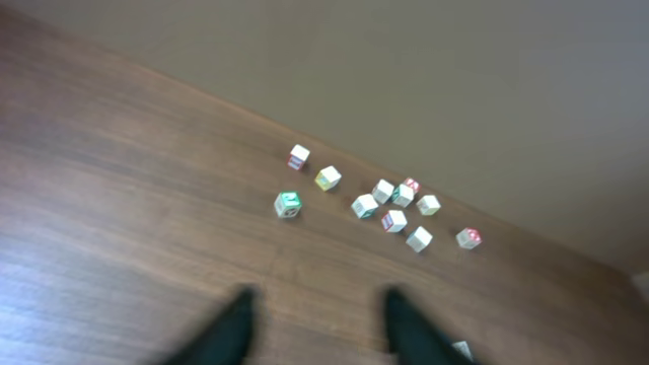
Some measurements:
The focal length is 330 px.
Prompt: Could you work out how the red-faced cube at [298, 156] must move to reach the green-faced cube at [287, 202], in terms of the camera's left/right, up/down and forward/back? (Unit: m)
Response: Left: 0.011 m, down: 0.078 m, back: 0.081 m

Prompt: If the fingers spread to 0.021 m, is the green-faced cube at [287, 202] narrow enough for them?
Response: No

